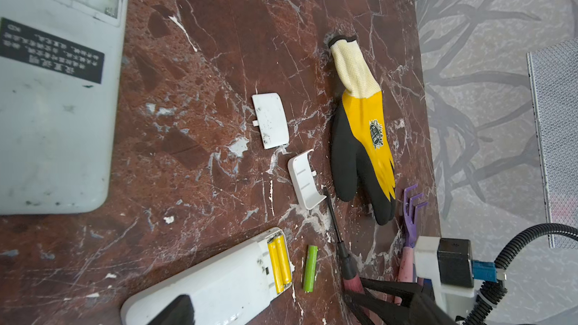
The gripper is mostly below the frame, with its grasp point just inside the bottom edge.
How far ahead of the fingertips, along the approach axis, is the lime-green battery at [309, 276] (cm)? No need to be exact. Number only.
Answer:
12
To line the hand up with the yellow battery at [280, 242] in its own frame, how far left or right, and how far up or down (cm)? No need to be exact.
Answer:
left 2; down 7
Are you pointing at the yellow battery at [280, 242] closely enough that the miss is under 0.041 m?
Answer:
No
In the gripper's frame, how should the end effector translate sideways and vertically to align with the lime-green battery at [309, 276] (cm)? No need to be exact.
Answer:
right 1; down 12
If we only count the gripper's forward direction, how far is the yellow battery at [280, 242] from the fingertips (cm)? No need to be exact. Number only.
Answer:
11
